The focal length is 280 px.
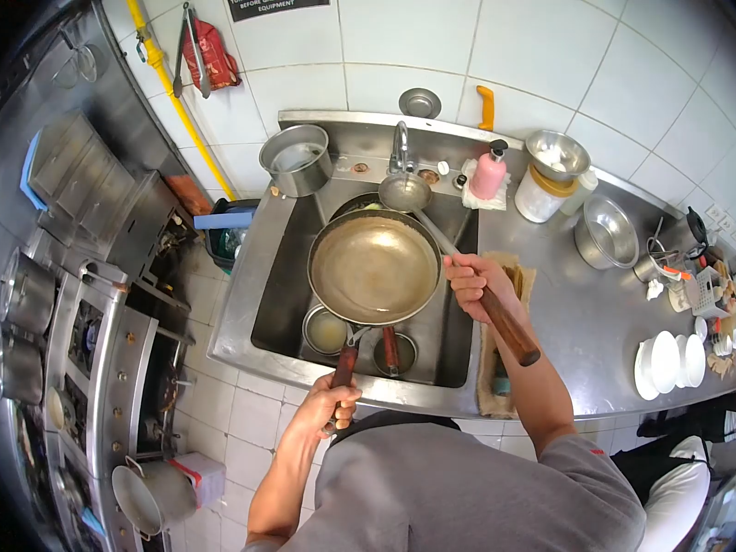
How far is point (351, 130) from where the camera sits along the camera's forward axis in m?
0.775

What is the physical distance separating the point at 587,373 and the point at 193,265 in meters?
2.073

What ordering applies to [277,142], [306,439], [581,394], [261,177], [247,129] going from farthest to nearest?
[261,177] → [247,129] → [277,142] → [581,394] → [306,439]

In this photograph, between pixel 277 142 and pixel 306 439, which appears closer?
pixel 306 439

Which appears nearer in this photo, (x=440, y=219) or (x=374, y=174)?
(x=374, y=174)

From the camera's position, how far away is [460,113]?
0.615 meters

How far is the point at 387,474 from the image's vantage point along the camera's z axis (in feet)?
0.926

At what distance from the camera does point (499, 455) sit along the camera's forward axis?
282mm

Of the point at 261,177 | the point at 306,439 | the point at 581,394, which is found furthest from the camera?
the point at 261,177

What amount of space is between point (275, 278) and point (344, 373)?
39.5 cm

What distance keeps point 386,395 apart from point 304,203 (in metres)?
0.571

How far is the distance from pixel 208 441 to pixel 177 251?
48.45 inches

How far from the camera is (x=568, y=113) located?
1.596 ft

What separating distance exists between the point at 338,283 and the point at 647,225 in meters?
1.114

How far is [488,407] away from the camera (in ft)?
1.711

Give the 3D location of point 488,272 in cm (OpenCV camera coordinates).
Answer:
(16.9, -0.4, 37.1)

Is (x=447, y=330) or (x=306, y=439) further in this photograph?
(x=447, y=330)

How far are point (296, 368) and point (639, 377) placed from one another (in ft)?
3.079

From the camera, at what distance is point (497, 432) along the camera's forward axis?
4.139 feet

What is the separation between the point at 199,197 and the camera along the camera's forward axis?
1246mm

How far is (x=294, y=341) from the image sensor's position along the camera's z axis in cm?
92.4

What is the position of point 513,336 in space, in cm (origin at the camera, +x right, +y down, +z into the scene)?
(17.3, 7.2, 30.0)

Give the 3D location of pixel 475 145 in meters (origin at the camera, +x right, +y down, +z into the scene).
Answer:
(0.293, -0.362, 0.681)
